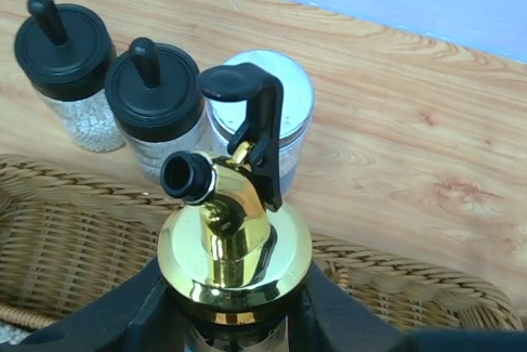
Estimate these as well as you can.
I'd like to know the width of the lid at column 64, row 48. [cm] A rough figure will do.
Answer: 6 centimetres
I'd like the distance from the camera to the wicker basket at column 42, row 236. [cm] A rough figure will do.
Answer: 36 centimetres
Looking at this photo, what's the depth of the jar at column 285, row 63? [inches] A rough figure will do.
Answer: 10 inches
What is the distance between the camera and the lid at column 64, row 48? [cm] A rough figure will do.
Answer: 30 centimetres
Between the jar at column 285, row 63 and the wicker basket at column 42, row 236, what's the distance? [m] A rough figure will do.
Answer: 0.24 metres
